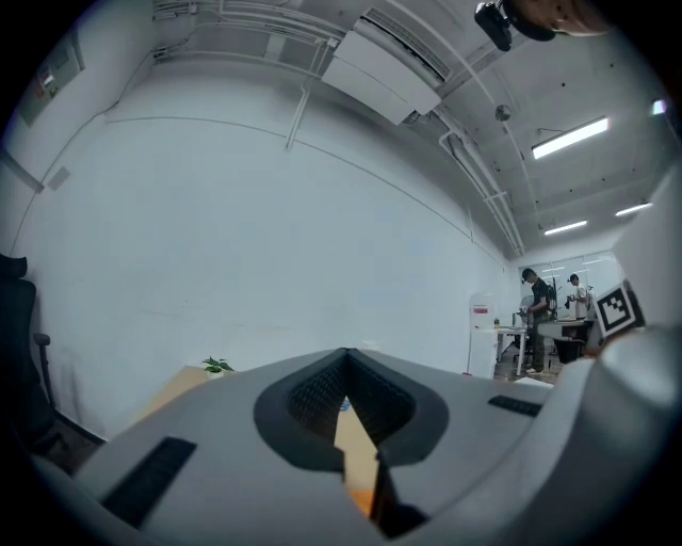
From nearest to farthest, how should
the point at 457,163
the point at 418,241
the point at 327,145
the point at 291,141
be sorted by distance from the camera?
the point at 291,141, the point at 327,145, the point at 418,241, the point at 457,163

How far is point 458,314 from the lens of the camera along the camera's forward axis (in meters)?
1.551

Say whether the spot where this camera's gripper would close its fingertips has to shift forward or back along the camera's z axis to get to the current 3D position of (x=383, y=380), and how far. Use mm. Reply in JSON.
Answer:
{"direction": "back", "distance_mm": 36}

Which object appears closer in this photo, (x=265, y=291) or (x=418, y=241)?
(x=265, y=291)

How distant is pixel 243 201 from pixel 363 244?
0.740 metres

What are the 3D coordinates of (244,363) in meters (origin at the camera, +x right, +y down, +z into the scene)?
(-0.447, 0.414, 0.604)

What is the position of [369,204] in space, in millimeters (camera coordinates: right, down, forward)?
(186, -490, 1109)

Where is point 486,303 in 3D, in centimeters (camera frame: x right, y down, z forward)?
(175.5, 39.0, 157.9)

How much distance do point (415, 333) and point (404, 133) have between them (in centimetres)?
234.5

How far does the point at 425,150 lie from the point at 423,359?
2654 millimetres

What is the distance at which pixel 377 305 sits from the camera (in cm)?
100.5

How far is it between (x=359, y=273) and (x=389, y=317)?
0.368 metres

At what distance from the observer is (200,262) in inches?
22.87

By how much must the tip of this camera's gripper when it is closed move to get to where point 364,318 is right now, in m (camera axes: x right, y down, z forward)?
(0.121, 0.228, 0.834)

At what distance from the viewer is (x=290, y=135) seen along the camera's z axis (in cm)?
86.8

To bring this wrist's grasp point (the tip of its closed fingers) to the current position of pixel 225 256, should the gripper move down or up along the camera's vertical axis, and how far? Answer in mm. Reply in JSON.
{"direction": "up", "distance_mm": 123}

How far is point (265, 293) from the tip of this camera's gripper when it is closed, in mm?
703

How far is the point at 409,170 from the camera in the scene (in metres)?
1.510

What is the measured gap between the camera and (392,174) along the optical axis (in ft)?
4.364

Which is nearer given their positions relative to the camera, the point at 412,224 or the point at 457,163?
the point at 412,224

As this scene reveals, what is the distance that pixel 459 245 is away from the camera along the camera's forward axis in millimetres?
1793

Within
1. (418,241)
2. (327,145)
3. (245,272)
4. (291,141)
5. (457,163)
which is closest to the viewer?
(245,272)

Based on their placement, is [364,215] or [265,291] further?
[364,215]

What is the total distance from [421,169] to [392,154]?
0.512m

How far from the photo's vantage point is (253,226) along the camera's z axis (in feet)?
2.354

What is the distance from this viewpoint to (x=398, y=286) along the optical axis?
44.10 inches

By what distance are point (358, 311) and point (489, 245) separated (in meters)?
3.465
